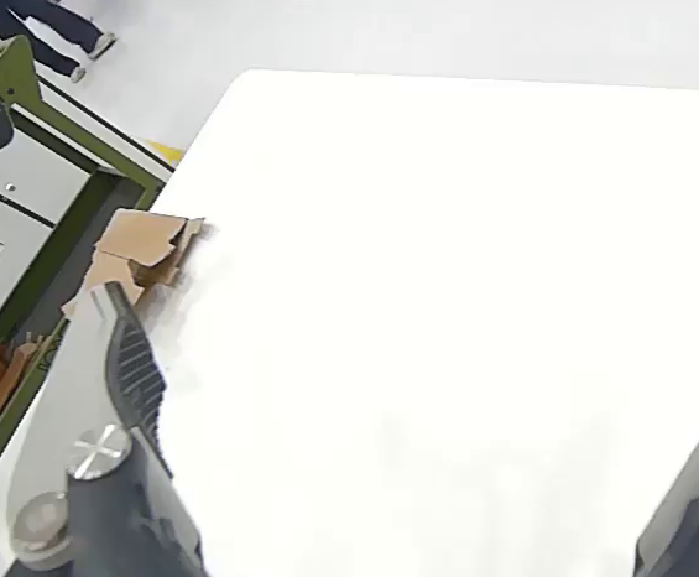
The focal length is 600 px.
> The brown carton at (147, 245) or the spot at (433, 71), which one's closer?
The brown carton at (147, 245)
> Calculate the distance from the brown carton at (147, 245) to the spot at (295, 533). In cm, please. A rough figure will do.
39 cm
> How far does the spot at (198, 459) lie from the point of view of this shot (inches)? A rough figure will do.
20 in
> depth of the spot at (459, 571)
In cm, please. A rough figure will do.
33 cm
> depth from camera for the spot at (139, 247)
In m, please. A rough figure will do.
0.69 m
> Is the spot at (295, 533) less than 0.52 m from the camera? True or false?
True
